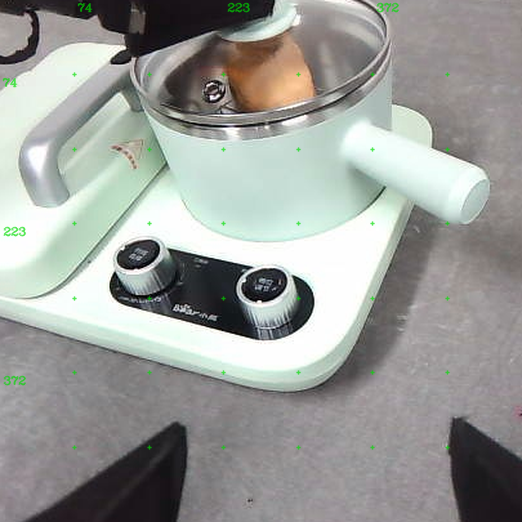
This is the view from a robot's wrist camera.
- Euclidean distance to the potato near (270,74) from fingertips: 0.282 metres.
